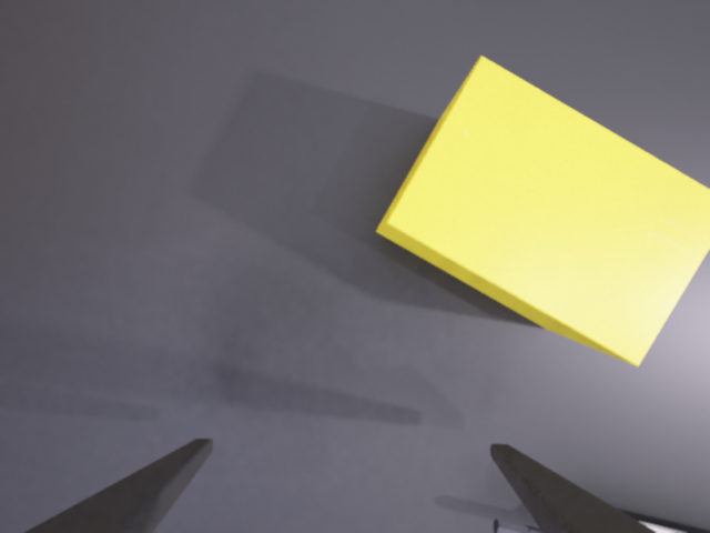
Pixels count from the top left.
Prompt: What depth would a depth sensor at the camera report for the block near (553, 214), in meters? Format: JSON
Response: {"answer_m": 0.087}

Prompt: Judging from the image, how far is the block near (553, 214) from the point at (327, 230), in meters? Format: JSON
Response: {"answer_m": 0.068}

Prompt: Give me the range from the camera to the point at (313, 382). (in meters) Format: JSON
Response: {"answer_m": 0.132}

Prompt: Looking at this photo, what's the depth of the point at (706, 323), in meters? Format: JSON
Response: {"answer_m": 0.131}

Prompt: What's the camera's distance to the point at (689, 131), in meters? Format: JSON
Response: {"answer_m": 0.129}

Prompt: The point at (327, 230) — depth, in meters? Format: JSON
Response: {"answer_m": 0.130}

